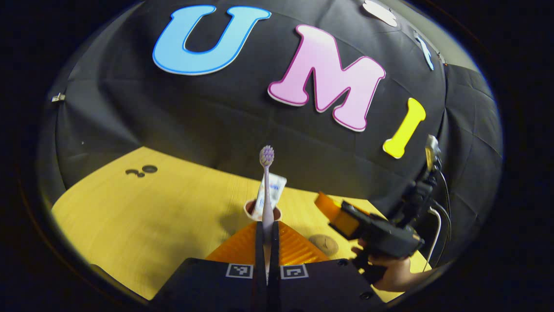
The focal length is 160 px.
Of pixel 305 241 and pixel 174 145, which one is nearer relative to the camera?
pixel 305 241

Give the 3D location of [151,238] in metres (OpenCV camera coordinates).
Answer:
(-0.228, 0.176, 0.175)

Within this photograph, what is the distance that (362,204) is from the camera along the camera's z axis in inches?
25.48

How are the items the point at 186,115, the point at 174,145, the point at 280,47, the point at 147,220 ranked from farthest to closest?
the point at 174,145, the point at 186,115, the point at 280,47, the point at 147,220

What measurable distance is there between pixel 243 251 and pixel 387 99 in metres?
0.638

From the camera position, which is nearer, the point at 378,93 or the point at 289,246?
the point at 289,246

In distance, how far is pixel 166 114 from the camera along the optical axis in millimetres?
384

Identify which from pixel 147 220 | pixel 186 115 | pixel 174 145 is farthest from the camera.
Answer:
pixel 174 145

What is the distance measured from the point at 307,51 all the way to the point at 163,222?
59.2cm

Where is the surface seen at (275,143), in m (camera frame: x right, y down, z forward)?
(-0.006, -0.045, 0.481)

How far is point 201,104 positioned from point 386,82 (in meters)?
0.638

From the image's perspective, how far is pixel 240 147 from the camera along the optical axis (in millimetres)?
481

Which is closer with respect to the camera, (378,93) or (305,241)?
(305,241)

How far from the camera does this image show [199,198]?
0.359m

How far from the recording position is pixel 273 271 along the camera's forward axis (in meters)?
0.062

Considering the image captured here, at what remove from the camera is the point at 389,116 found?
466mm

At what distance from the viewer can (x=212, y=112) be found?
0.404m

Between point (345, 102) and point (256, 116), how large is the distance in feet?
0.915

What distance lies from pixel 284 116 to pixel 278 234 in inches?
15.06

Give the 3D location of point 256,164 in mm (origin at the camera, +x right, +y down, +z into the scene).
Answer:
(-71, 34, 524)

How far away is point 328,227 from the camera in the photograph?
0.410m

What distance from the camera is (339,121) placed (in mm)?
459

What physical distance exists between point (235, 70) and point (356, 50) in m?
0.392
